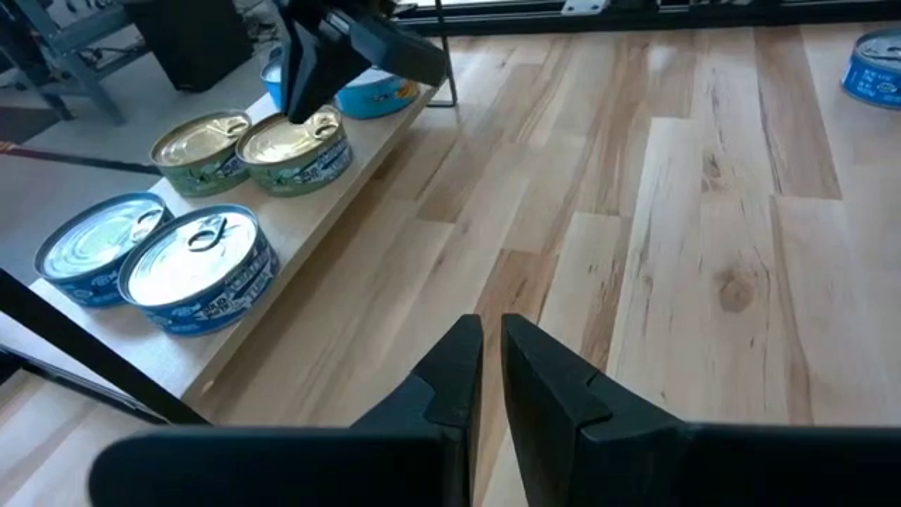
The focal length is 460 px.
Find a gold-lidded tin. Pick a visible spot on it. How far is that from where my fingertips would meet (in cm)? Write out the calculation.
Where the fingertips would meet: pixel (495, 337), depth ≈ 11.0 cm
Gold-lidded tin: pixel (296, 155), depth ≈ 33.3 cm
Forward = object depth - fingertip depth = 33.3 - 11.0 = 22.3 cm
Right of the fingertips ≈ -12.5 cm
Down from the fingertips ≈ -9.4 cm
Straight-line distance = √(forward² + right² + down²) = √(22.3² + (-12.5)² + (-9.4)²) = 27.2 cm
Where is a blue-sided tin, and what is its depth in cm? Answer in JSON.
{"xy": [82, 252], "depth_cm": 29.8}
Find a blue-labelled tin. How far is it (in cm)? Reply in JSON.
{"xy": [202, 268], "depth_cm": 26.6}
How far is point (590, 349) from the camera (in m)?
0.267
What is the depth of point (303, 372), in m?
0.292
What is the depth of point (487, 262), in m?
0.331
